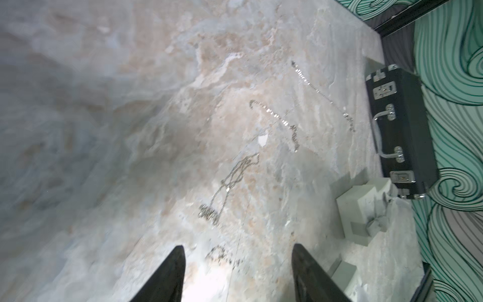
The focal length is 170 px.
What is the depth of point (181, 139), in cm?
17.1
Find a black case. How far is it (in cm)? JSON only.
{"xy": [395, 92], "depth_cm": 38.2}
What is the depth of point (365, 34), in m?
0.469
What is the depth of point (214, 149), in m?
0.188
